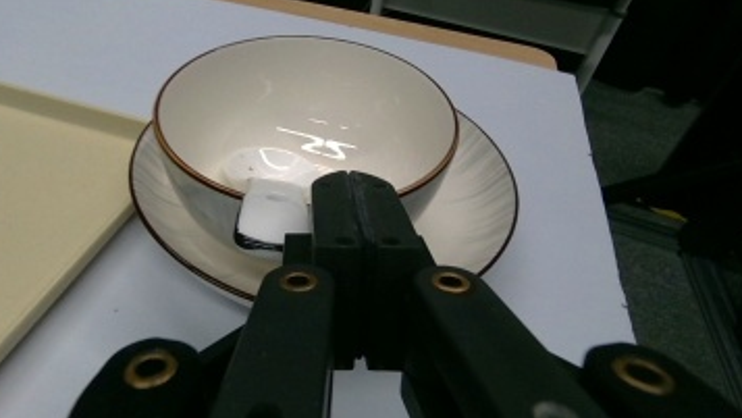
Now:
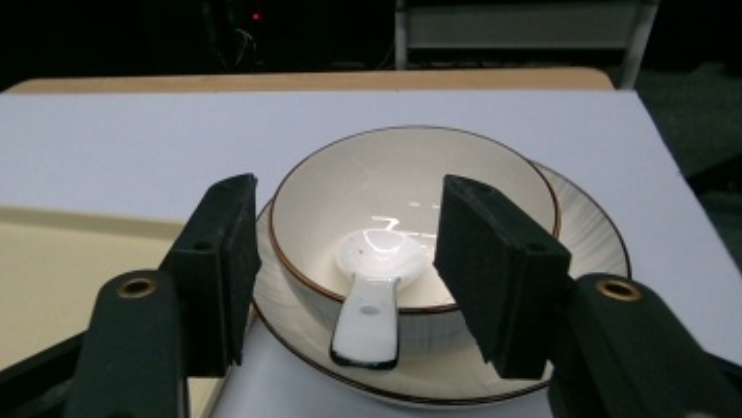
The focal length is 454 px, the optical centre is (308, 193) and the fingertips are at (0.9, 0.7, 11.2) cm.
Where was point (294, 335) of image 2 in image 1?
[168, 230]
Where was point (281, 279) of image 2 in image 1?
[164, 173]
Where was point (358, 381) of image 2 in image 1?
[226, 283]
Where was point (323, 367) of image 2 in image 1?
[193, 266]
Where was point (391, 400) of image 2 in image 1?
[247, 303]
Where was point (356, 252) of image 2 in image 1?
[245, 169]
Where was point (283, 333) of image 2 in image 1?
[157, 227]
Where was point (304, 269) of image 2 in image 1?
[193, 164]
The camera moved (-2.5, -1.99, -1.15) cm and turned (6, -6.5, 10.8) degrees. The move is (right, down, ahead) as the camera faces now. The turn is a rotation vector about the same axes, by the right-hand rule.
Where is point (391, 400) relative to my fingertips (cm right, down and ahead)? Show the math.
In image 1: (247, 303)
Lens distortion: small
Without the rotation = (247, 303) rotated by (-6, 6.5, -10.8) degrees = (324, 359)
Disparity in x = 324 - 391 = -67 px
Pixels from centre = 324 - 308 = 16 px
Depth = (focal length * move right - pixels from centre * move ahead) / disparity = (454 * (-2.5) - 16 * (-1.15)) / (-67) = (-1135 - (-18.4)) / (-67) = -1116.6 / (-67) = 16.7 cm
Right of the camera = (x - centre x) * depth / focal length = (391 - 308) * 16.7 / 454 = 3.1 cm
Down from the camera = (y - centre y) * depth / focal length = (400 - 193) * 16.7 / 454 = 7.6 cm
From the fingertips = (right, down, depth) - fingertips = (3.1, 7.6, 16.7) - (0.9, 0.7, 11.2) = (2.2, 6.9, 5.5) cm
Between the fingers? no
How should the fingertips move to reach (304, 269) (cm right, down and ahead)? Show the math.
In image 1: (193, 164)
Lens distortion: small
Without the rotation = (193, 164) rotated by (-6, 6.5, -10.8) degrees = (247, 228)
Disparity in x = 247 - 304 = -57 px
Pixels from centre = 247 - 308 = -61 px
Depth = (focal length * move right - pixels from centre * move ahead) / disparity = (454 * (-2.5) - (-61) * (-1.15)) / (-57) = (-1135 - 70.15) / (-57) = -1205.15 / (-57) = 21.1 cm
Right of the camera = (x - centre x) * depth / focal length = (304 - 308) * 21.1 / 454 = -0.2 cm
Down from the camera = (y - centre y) * depth / focal length = (269 - 193) * 21.1 / 454 = 3.5 cm
From the fingertips = (right, down, depth) - fingertips = (-0.2, 3.5, 21.1) - (0.9, 0.7, 11.2) = (-1.1, 2.8, 9.9) cm
Between the fingers? no
